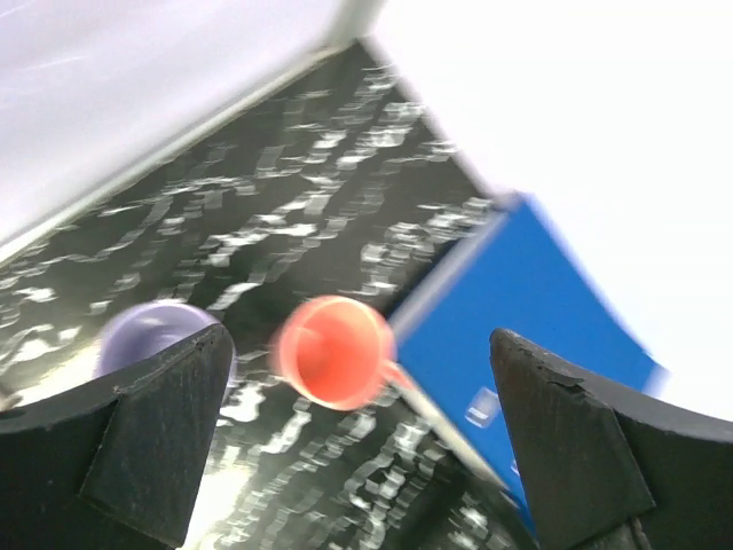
To list the lilac cup at pixel 146,329 after the salmon-pink cup at pixel 335,348 when naming things across the image from one edge to the other, which edge, right or left, do you begin at?
Answer:
right
Would shoving the lilac cup at pixel 146,329 rightward bring it closer to the middle of the picture?
Answer:
yes
